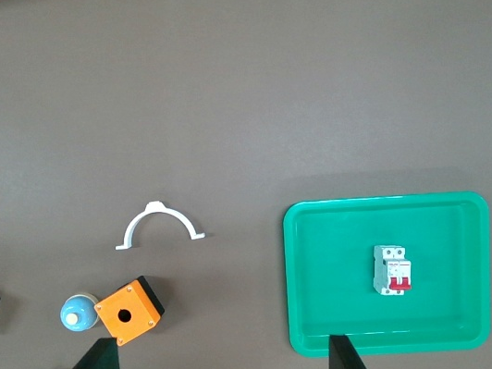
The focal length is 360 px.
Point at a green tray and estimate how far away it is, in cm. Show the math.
Position in the image: (319, 294)
Edges: (286, 280), (489, 269)
Span in the image = √((489 - 286)² + (280 - 269)²) = 203 px
Physical span ≈ 33.6 cm
Depth = focal length × physical span / span in the image = 360 × 33.6 / 203 = 59.6 cm
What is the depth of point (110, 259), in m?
0.62
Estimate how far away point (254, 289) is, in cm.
62.3
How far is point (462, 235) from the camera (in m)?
0.60
